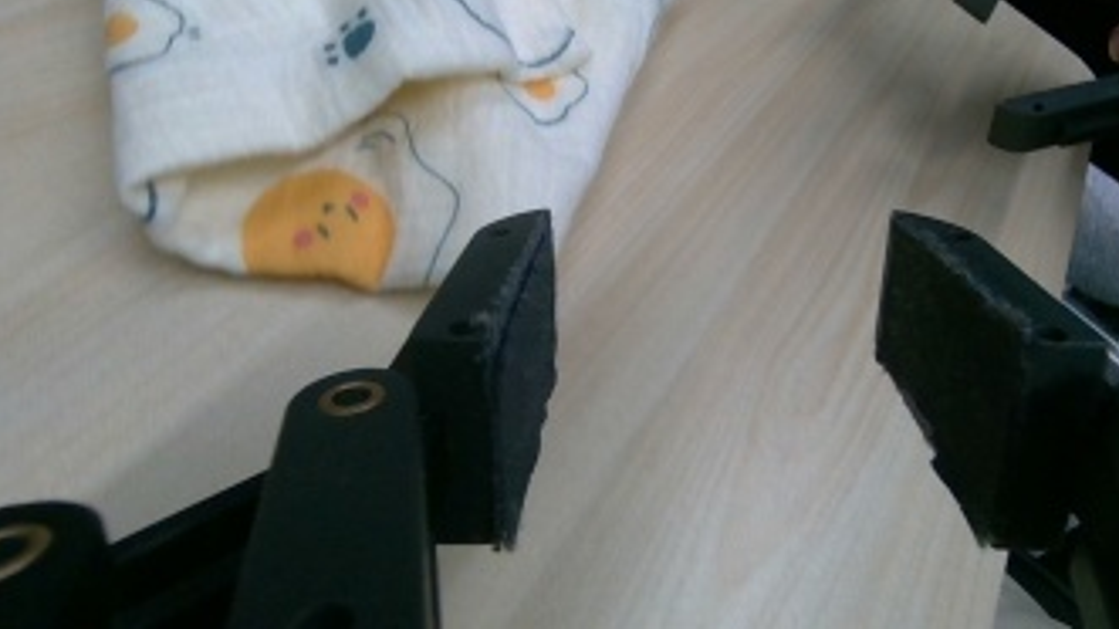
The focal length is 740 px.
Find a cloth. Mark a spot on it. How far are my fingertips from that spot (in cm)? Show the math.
Where the fingertips would meet: pixel (718, 272), depth ≈ 11.4 cm
Cloth: pixel (383, 11), depth ≈ 18.0 cm
Ahead = object depth - fingertip depth = 18.0 - 11.4 = 6.6 cm
Right of the fingertips ≈ -7.6 cm
Down from the fingertips ≈ -5.9 cm
Distance = √(ahead² + right² + down²) = √(6.6² + (-7.6)² + (-5.9)²) = 11.7 cm
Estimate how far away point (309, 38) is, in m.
0.181
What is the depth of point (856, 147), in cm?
28.4
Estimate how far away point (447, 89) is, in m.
0.189
